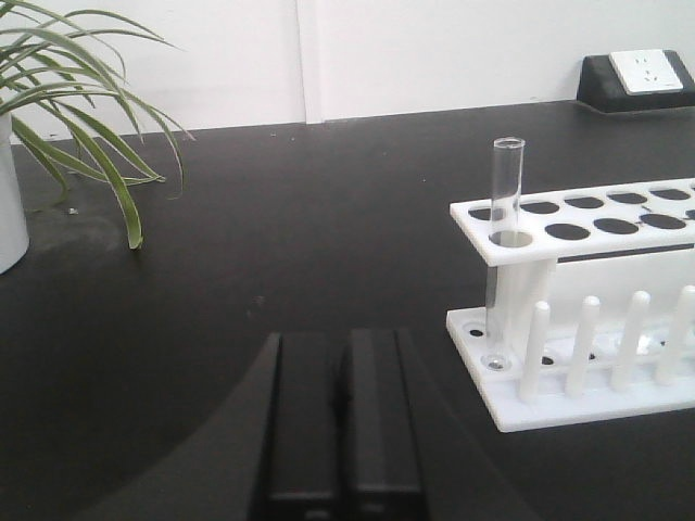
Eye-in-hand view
Question: Which has more distance from the camera: point x=565, y=136 or point x=27, y=267?
Answer: point x=565, y=136

Question: Where in the image can you see a white rack? If it isn't there, say 'unknown'.
Answer: x=565, y=223

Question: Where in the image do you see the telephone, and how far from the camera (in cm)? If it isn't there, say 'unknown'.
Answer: unknown

